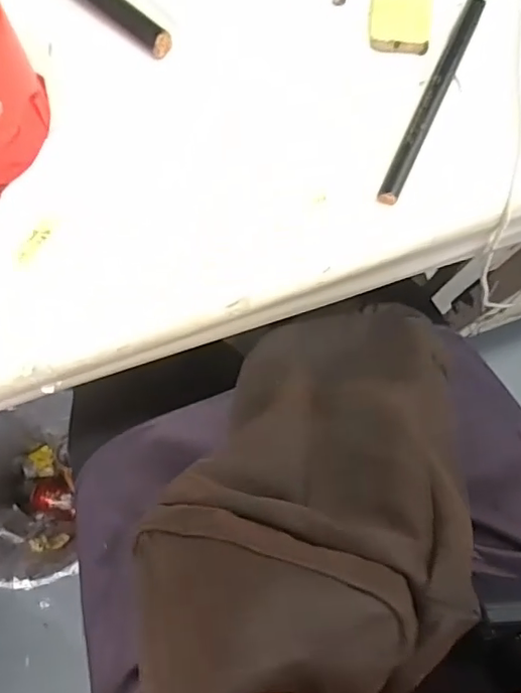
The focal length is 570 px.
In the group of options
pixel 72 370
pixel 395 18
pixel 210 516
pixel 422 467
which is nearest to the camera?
pixel 210 516

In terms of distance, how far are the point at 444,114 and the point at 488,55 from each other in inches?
1.54

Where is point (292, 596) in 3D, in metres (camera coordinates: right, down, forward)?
(0.009, 0.073, 0.156)

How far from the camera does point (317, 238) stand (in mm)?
291

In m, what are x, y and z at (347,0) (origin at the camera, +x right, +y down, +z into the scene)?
(0.043, -0.169, 0.311)

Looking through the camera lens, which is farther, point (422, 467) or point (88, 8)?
point (88, 8)

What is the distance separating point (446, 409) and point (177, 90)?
0.696 feet

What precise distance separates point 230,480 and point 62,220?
162 mm

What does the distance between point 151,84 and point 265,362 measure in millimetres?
154

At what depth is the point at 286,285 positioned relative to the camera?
287 millimetres

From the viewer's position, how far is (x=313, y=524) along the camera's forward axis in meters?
0.18

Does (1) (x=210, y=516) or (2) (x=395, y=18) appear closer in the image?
(1) (x=210, y=516)

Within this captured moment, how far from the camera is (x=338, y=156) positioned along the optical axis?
0.30m

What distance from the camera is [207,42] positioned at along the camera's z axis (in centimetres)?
31.0

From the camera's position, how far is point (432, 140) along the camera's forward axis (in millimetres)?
292

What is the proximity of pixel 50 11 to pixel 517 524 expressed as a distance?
40.8 cm

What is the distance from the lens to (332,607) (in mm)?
154

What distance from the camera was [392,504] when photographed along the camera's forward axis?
0.20m

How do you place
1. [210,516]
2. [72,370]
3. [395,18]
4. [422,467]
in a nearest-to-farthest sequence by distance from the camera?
[210,516] < [422,467] < [72,370] < [395,18]

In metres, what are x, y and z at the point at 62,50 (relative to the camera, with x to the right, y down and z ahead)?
(-0.104, -0.151, 0.317)

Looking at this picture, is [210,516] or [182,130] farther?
[182,130]

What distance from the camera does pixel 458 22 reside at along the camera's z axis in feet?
1.00

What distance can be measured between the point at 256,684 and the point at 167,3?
0.32 m
